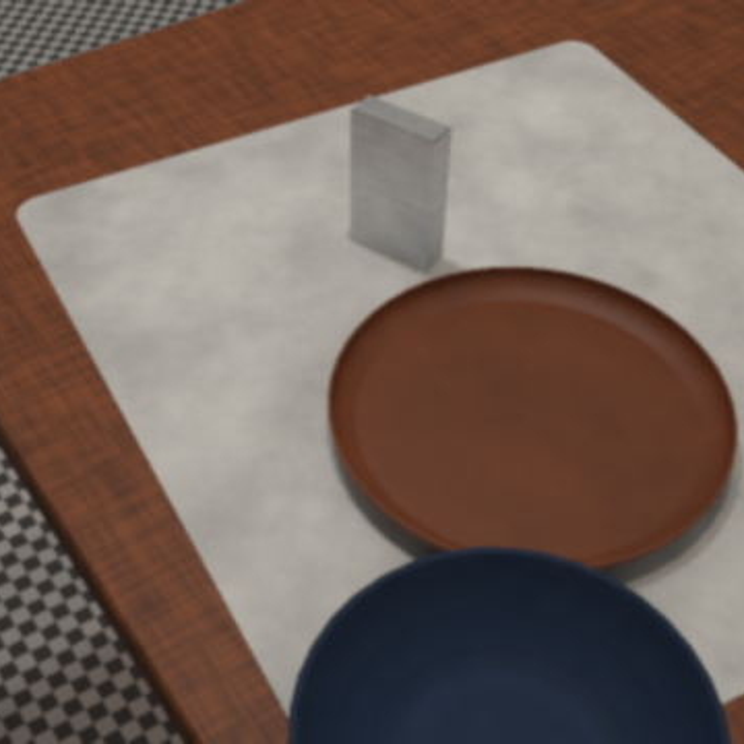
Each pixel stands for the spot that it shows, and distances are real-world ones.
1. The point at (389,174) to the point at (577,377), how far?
roughly 5.7 in
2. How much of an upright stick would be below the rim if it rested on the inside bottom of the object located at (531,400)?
roughly 0.5 in
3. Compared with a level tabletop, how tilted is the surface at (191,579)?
roughly 0 deg
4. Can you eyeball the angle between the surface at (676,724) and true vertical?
roughly 43 deg
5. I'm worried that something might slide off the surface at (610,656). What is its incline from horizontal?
roughly 42 deg
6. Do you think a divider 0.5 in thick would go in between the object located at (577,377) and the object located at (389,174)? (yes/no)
yes
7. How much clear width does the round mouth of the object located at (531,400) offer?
roughly 7.6 in
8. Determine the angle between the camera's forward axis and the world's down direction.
roughly 44 deg
